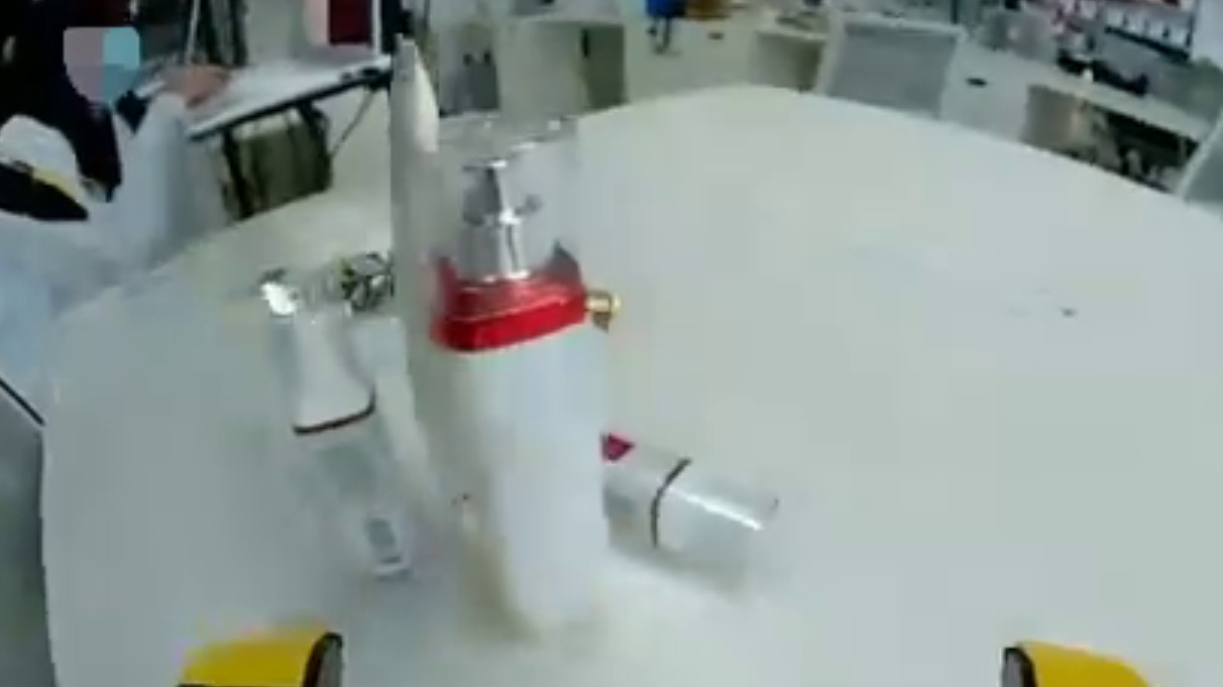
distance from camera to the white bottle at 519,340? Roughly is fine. 15 cm
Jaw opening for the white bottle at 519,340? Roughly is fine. 4 cm
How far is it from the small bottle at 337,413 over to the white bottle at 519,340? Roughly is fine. 8 cm
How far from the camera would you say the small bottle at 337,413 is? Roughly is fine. 18 cm
